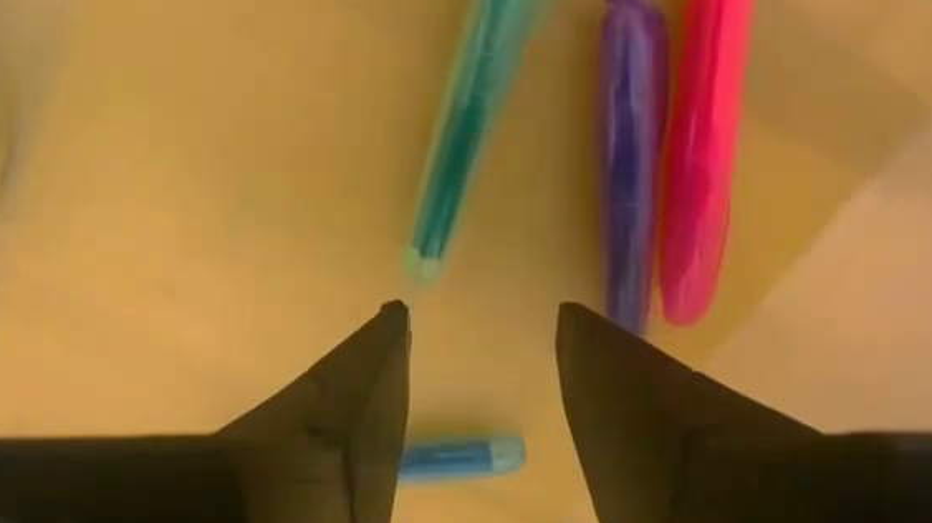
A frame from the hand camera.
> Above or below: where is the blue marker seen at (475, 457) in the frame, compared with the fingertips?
The blue marker seen at (475, 457) appears below the fingertips in the frame.
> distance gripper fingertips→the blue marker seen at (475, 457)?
Measured at the fingertips, my distance to the blue marker seen at (475, 457) is 53 millimeters.
